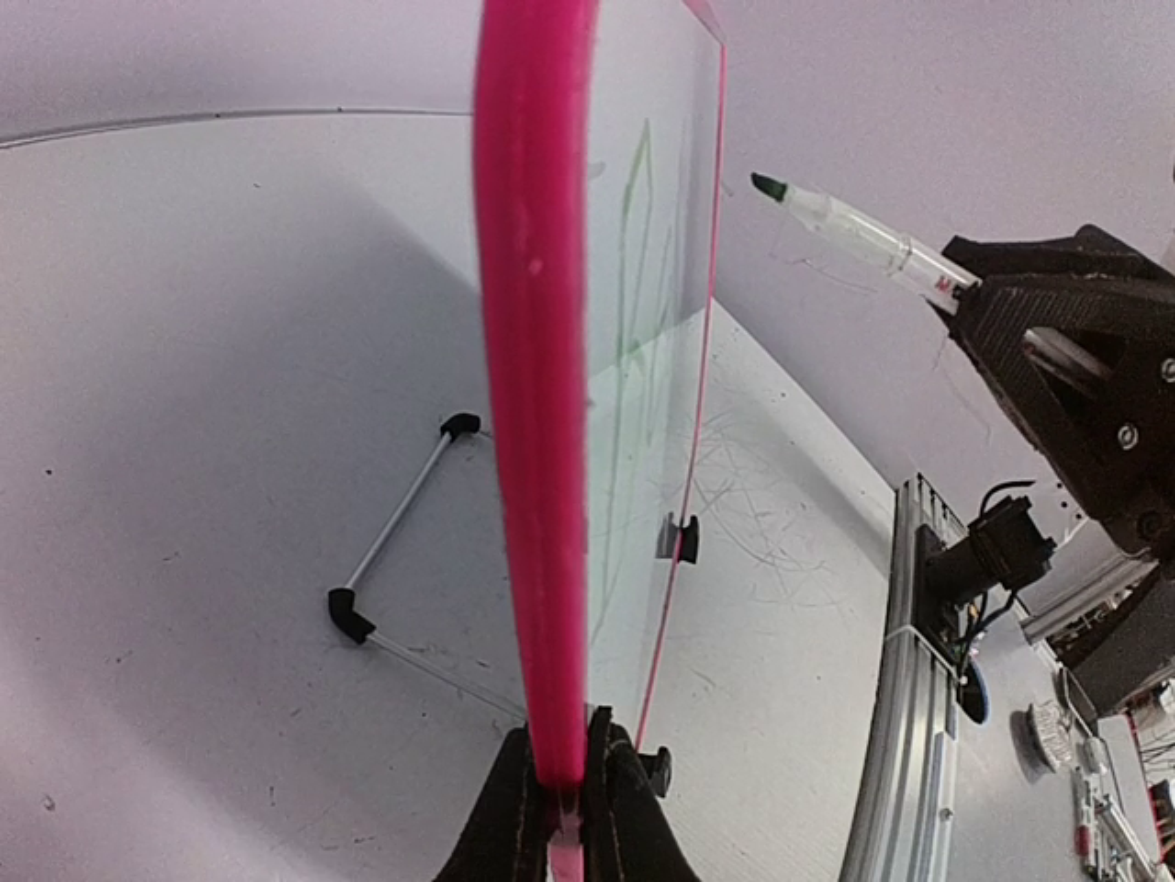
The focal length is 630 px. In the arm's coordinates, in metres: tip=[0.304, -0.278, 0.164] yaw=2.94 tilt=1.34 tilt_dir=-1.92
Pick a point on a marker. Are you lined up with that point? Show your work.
Marker: at (887, 248)
Going straight down, the gripper lands at: (337, 849)
Error right in the image ≈ 0.027 m
Error up in the image ≈ 0.075 m
Image right, in the arm's axes = (cos(yaw), sin(yaw)) = (cos(2.94), sin(2.94)) = (-0.980, 0.200)
Image up, in the arm's axes = (-sin(yaw), cos(yaw)) = (-0.200, -0.980)
Move = error right × image right + error up × image up = 0.027 × (-0.980, 0.200) + 0.075 × (-0.200, -0.980) = (-0.041, -0.068) m
Target = tip + move = (0.304, -0.278) + (-0.041, -0.068) = (0.263, -0.346) m
Length of the move = √((-0.041)² + (-0.068)²) = 0.079 m
Lined up (within 0.02 m)? 0.079 ≥ 0.02, so no
